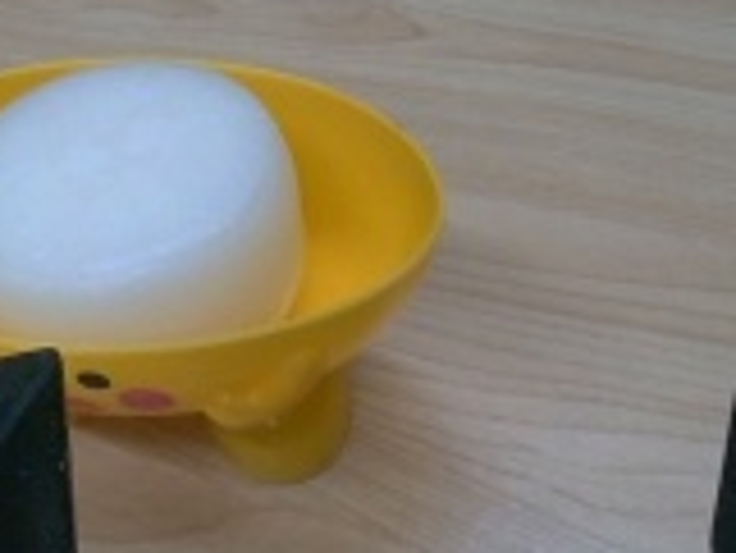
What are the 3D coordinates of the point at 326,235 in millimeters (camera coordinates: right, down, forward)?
(-9, -8, 205)

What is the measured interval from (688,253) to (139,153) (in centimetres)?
12.9

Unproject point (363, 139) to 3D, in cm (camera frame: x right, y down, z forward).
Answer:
(-0.1, -2.6, 19.7)

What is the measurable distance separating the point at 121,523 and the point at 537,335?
0.10 meters

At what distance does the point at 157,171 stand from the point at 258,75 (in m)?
0.04

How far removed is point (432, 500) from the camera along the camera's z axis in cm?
19.8

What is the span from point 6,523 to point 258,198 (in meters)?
0.10

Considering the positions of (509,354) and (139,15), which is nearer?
(509,354)

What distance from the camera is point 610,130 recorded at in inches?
10.52

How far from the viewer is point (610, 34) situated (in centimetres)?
29.4

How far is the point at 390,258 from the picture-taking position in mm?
191

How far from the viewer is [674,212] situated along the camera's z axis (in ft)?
0.81

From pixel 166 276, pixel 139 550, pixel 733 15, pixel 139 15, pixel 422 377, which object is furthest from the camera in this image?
pixel 139 15

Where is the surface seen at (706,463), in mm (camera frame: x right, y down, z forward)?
(67, 38, 199)

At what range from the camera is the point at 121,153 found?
179 mm

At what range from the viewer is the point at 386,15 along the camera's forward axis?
311 millimetres

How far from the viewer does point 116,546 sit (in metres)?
0.20

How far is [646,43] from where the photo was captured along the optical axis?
11.41 inches

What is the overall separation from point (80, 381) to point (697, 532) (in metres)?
0.12

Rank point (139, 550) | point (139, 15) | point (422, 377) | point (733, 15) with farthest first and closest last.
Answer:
1. point (139, 15)
2. point (733, 15)
3. point (422, 377)
4. point (139, 550)

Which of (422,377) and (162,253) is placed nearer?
(162,253)

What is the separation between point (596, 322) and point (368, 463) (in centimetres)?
6.2

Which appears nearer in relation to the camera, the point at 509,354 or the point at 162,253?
the point at 162,253
